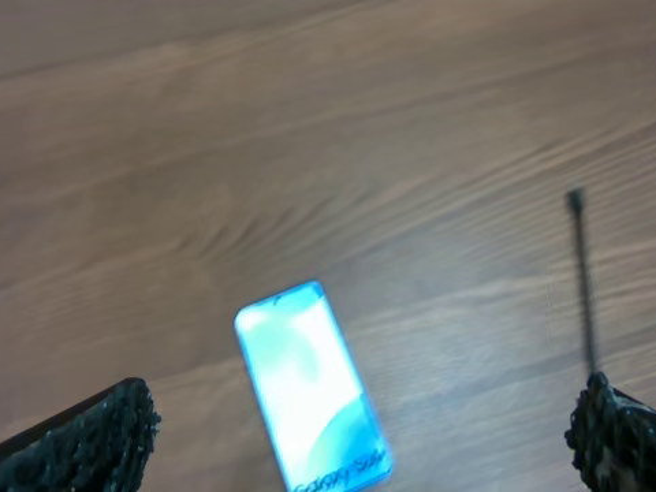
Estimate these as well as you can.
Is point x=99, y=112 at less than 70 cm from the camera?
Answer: Yes.
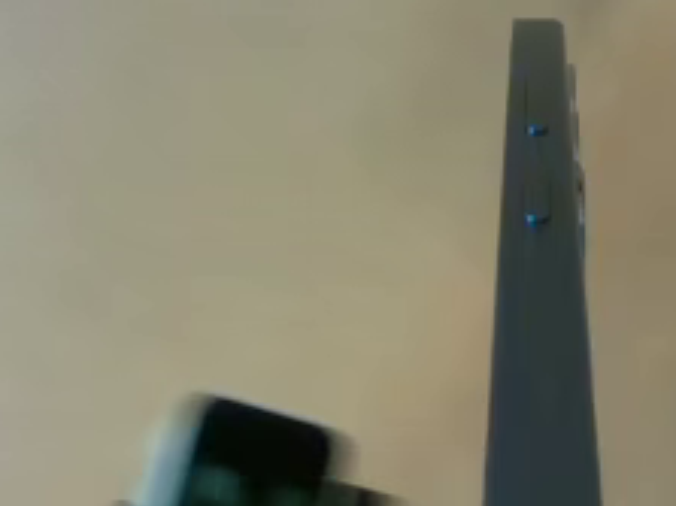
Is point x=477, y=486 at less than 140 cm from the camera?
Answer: Yes.
